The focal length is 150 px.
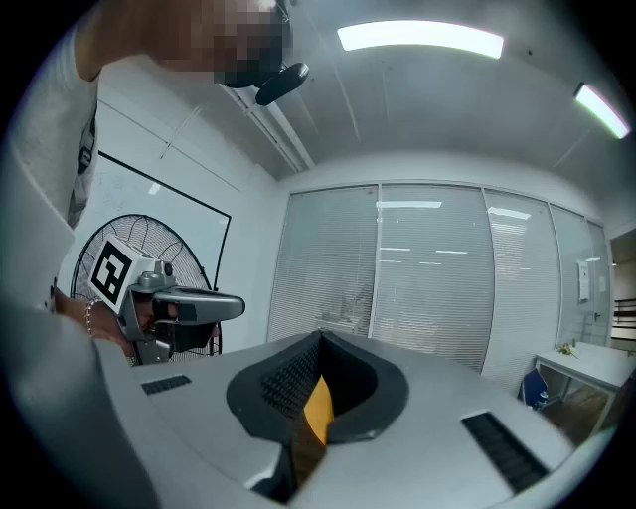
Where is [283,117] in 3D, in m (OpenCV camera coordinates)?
(-0.394, -1.528, 1.286)

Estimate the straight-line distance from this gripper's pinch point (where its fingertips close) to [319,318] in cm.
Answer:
148.3

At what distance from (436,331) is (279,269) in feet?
5.725

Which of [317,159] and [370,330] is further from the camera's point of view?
[317,159]

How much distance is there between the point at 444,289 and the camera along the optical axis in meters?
1.066

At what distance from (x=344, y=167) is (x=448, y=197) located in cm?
121.1

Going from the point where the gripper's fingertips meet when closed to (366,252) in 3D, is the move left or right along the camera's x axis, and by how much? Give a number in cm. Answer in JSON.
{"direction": "right", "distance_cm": 46.0}

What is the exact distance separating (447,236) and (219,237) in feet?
6.709

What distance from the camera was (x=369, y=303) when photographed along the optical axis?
4.295 feet

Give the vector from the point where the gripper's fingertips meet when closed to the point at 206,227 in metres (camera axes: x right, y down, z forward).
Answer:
(-0.936, -0.294, 0.960)

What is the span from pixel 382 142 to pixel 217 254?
2210 millimetres

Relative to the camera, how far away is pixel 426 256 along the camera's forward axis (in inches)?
46.38

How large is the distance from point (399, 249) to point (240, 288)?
5.771ft

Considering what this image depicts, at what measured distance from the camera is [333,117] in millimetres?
1704

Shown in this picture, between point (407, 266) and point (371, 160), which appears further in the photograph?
point (371, 160)

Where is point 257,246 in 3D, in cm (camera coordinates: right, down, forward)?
(-78.7, -12.8, 183.8)

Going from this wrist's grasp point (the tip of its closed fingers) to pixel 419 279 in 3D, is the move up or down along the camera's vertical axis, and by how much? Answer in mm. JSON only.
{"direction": "down", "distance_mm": 157}

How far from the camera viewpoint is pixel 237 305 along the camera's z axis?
14.8 cm

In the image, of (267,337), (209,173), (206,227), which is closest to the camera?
(206,227)

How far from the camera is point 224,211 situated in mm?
1420

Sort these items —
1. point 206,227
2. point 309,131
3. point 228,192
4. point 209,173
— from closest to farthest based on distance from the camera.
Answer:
point 206,227, point 209,173, point 228,192, point 309,131

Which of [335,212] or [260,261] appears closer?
[335,212]

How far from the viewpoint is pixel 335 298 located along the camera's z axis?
1.446 meters

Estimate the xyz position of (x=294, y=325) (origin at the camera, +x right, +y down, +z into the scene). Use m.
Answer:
(-0.274, 0.772, 1.564)

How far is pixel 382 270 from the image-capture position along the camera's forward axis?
4.334 feet

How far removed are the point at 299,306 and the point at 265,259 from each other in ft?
2.440

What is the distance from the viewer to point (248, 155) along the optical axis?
5.250 ft
